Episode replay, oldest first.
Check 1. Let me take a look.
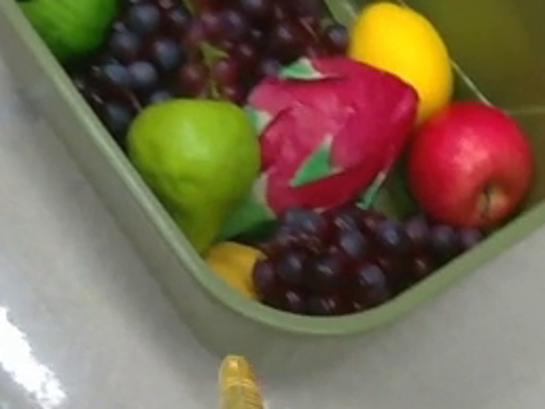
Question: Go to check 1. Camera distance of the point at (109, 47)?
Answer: 53.2 centimetres, roughly.

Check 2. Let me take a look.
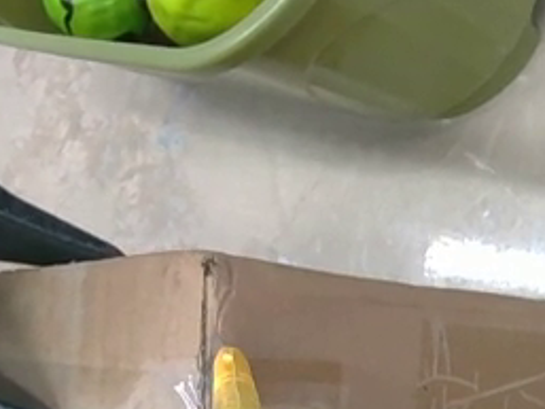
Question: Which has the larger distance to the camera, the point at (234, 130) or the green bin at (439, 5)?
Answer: Farther: the point at (234, 130)

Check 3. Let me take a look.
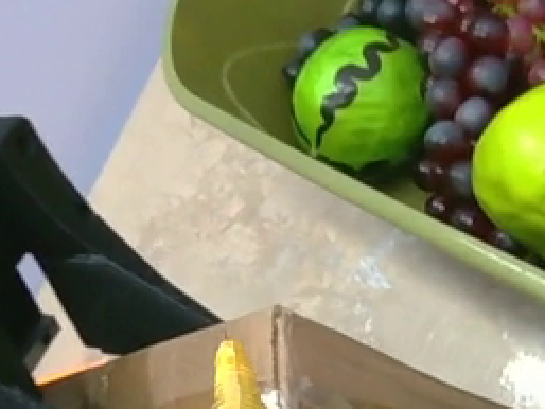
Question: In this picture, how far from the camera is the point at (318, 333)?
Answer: I'd estimate 27.1 centimetres.

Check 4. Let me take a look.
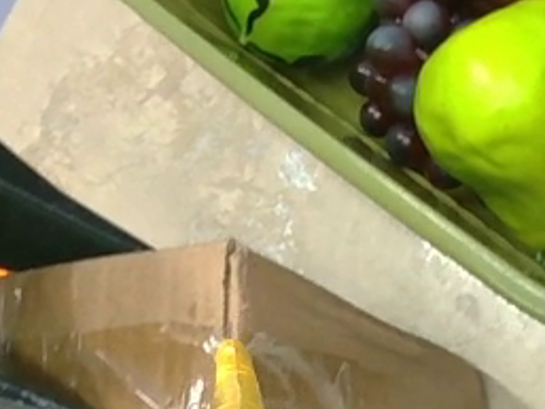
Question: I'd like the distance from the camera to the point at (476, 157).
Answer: The point at (476, 157) sits about 30.4 centimetres away.

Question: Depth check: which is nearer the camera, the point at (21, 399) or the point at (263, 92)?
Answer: Closer: the point at (21, 399)

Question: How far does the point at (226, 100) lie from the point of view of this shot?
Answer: The point at (226, 100) sits about 55.2 centimetres away.

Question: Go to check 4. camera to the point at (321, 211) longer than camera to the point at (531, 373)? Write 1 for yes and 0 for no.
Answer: 1

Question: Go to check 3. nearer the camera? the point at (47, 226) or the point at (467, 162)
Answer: I'd say the point at (47, 226).

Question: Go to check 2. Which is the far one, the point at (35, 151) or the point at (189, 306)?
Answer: Looks like the point at (35, 151).

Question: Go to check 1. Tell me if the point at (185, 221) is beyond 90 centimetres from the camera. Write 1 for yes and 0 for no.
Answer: 0

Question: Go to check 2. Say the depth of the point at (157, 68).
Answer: Depth: 34.4 centimetres.

